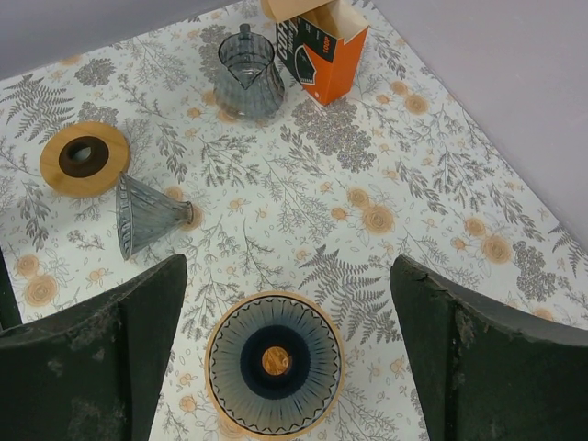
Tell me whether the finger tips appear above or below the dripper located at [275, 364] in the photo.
above

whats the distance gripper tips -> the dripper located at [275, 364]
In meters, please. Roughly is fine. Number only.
0.20

